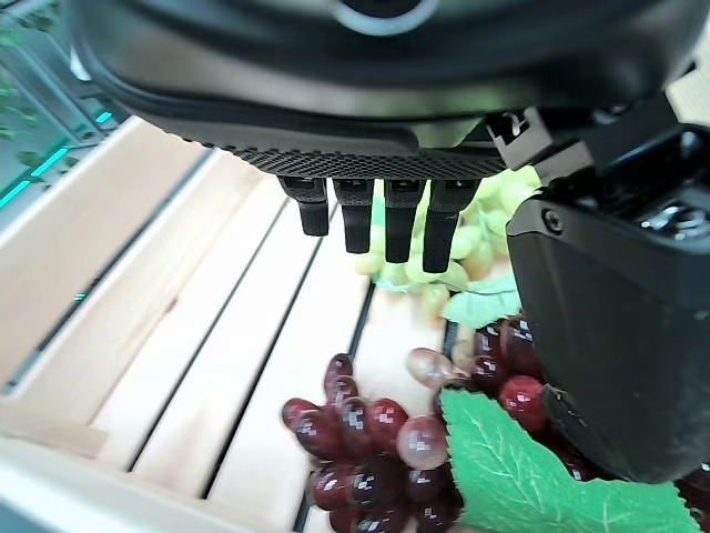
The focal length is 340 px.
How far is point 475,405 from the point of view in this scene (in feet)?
0.468

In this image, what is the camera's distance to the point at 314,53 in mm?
45

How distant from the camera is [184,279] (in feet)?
1.035

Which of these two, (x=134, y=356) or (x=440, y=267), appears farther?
(x=134, y=356)

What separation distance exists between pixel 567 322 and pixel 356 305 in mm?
192

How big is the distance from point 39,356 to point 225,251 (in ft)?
0.518

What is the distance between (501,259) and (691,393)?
0.177 meters

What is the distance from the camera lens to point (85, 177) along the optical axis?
0.838 ft

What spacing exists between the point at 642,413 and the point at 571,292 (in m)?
0.027

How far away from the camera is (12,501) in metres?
0.127

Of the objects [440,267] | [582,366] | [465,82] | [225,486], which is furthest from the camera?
[225,486]

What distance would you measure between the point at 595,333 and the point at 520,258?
2.1 centimetres

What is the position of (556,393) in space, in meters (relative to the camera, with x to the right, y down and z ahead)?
(0.045, 0.028, 0.082)

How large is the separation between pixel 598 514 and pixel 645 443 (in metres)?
0.081

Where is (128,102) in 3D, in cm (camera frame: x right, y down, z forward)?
(-3.9, -2.8, 5.4)

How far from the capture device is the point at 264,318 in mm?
274

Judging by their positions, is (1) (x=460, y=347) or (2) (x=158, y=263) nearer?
(1) (x=460, y=347)

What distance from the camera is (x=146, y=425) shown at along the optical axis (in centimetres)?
24.4

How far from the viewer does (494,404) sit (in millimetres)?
140

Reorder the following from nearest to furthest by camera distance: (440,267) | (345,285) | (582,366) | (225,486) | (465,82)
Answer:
(465,82) < (582,366) < (440,267) < (225,486) < (345,285)

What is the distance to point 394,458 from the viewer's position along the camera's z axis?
157 millimetres

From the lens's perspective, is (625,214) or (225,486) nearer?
(625,214)

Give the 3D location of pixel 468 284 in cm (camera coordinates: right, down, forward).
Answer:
(6.3, 0.5, 22.3)
